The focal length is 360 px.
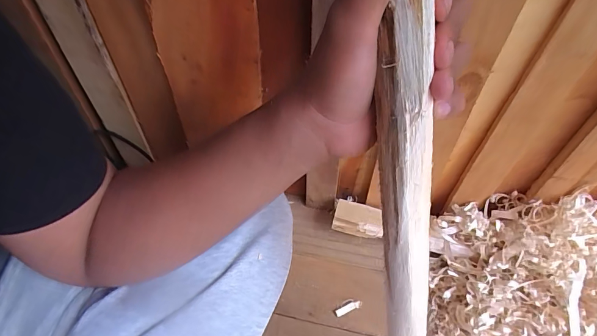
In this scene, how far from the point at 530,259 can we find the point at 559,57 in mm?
250

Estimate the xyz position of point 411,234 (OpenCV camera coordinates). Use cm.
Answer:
(7.1, 4.2, 22.7)

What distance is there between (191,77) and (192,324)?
0.921 feet

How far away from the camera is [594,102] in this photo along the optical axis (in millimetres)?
377

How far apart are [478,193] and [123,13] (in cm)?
50.7

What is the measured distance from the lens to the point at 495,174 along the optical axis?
1.563 feet

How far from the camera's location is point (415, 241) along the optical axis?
0.232 metres

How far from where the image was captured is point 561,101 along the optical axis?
15.13 inches

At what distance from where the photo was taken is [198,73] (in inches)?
17.02

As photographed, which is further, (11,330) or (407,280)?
(11,330)

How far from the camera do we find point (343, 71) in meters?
0.180

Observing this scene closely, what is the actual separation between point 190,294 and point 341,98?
8.61 inches

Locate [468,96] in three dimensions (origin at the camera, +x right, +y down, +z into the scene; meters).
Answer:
(0.183, -0.077, 0.388)

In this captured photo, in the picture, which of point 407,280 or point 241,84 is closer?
point 407,280

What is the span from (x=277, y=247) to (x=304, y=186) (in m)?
0.232

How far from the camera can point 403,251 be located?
236 millimetres

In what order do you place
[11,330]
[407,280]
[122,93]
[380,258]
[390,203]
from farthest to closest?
[380,258]
[122,93]
[11,330]
[407,280]
[390,203]

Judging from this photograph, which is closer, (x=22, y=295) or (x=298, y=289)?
(x=22, y=295)

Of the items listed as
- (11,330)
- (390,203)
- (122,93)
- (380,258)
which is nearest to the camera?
(390,203)

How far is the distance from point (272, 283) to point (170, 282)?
101mm

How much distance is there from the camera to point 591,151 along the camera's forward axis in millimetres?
414

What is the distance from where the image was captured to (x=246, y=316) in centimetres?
34.3

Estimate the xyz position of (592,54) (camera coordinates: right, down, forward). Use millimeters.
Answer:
(283, -109, 346)
